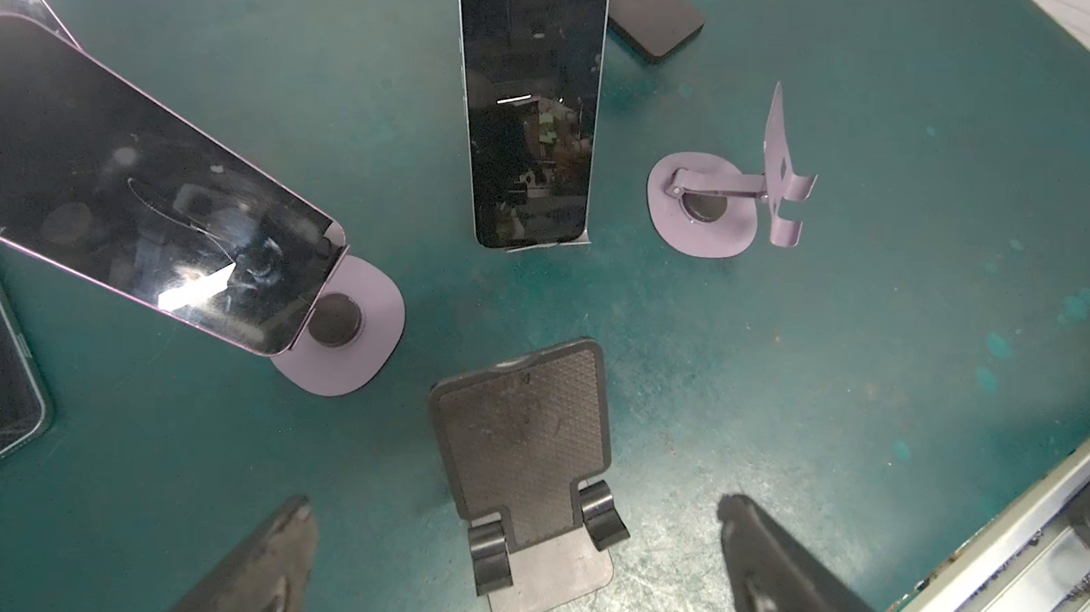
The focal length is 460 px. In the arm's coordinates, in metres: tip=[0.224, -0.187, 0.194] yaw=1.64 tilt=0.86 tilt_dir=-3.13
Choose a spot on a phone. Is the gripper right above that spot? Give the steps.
Phone: pixel (534, 5)
Going straight down, the gripper lands at: (493, 499)
Offset right in the image ≈ 0.016 m
Offset up in the image ≈ 0.197 m
Image right, in the arm's axes = (cos(yaw), sin(yaw)) = (cos(1.64), sin(1.64)) = (-0.069, 0.998)
Image up, in the arm's axes = (-sin(yaw), cos(yaw)) = (-0.998, -0.069)
Move = offset right × image right + offset up × image up = 0.016 × (-0.069, 0.998) + 0.197 × (-0.998, -0.069) = (-0.198, 0.002) m
Target = tip + move = (0.224, -0.187) + (-0.198, 0.002) = (0.026, -0.185) m
Length of the move = √((-0.198)² + 0.002²) = 0.198 m
Lined up (within 0.02 m)? 0.198 ≥ 0.02, so no
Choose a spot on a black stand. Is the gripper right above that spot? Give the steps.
Black stand: pixel (656, 19)
Going straight down, the gripper lands at: (493, 499)
Offset right in the image ≈ 0.142 m
Offset up in the image ≈ 0.347 m
Image right, in the arm's axes = (cos(yaw), sin(yaw)) = (cos(1.64), sin(1.64)) = (-0.069, 0.998)
Image up, in the arm's axes = (-sin(yaw), cos(yaw)) = (-0.998, -0.069)
Move = offset right × image right + offset up × image up = 0.142 × (-0.069, 0.998) + 0.347 × (-0.998, -0.069) = (-0.356, 0.118) m
Target = tip + move = (0.224, -0.187) + (-0.356, 0.118) = (-0.132, -0.069) m
Length of the move = √((-0.356)² + 0.118²) = 0.375 m
Lined up (within 0.02 m)? 0.375 ≥ 0.02, so no
